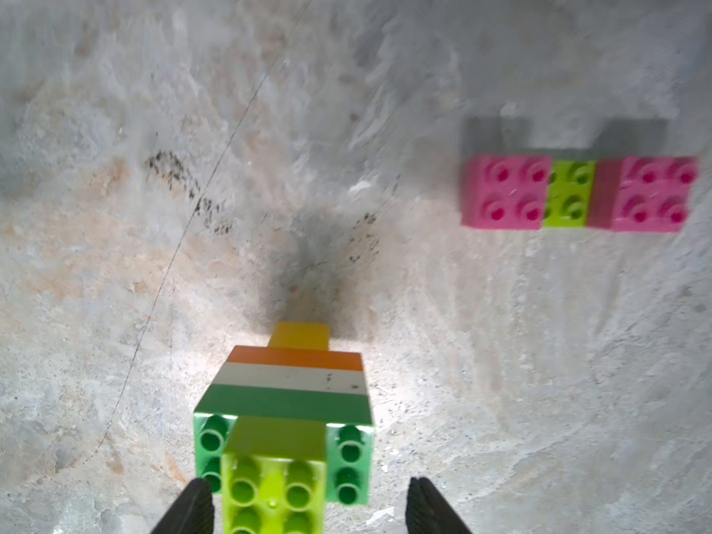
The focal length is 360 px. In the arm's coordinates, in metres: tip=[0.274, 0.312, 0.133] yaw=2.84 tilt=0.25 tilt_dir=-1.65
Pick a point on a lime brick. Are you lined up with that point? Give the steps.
Lime brick: at (274, 504)
Spot straight below the gripper: (309, 465)
Error right in the picture ≈ -0.009 m
Error up in the picture ≈ -0.013 m
Picture right, in the arm's axes = (cos(yaw), sin(yaw)) = (cos(2.84), sin(2.84)) = (-0.955, 0.297)
Picture up, in the arm's axes = (-sin(yaw), cos(yaw)) = (-0.297, -0.955)
Move = error right * picture right + error up * picture up = -0.009 * (-0.955, 0.297) + (-0.013) * (-0.297, -0.955) = (0.012, 0.010) m
Target = tip + move = (0.274, 0.312) + (0.012, 0.010) = (0.286, 0.322) m
Length of the move = sqrt(0.012^2 + 0.010^2) = 0.016 m
Lined up (within 0.02 m)? 0.016 < 0.02, so yes
